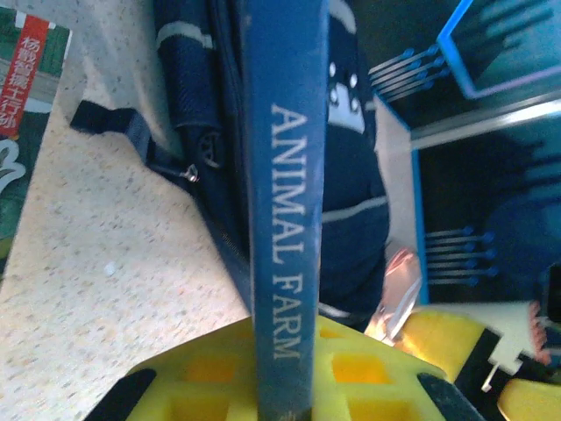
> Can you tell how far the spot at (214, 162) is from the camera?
about 29.4 centimeters
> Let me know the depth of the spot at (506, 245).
about 71.0 centimeters
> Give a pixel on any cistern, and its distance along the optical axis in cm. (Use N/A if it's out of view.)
N/A
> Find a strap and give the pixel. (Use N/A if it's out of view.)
(110, 123)
